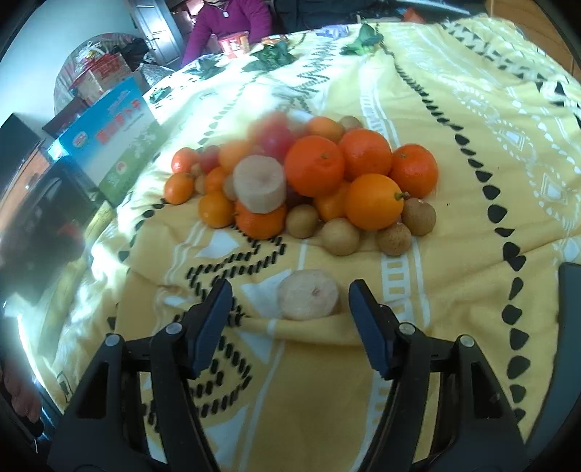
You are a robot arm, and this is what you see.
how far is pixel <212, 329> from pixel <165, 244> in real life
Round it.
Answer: 5 inches.
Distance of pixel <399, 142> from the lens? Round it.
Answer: 7 inches.
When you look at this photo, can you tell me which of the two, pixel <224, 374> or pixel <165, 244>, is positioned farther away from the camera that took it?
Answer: Pixel <165, 244>.
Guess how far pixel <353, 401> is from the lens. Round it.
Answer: 3 inches.
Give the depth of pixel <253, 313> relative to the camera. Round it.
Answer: 5 inches.
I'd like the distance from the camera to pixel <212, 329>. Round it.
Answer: 3 inches.
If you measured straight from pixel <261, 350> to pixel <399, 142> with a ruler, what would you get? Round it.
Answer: 8 inches.
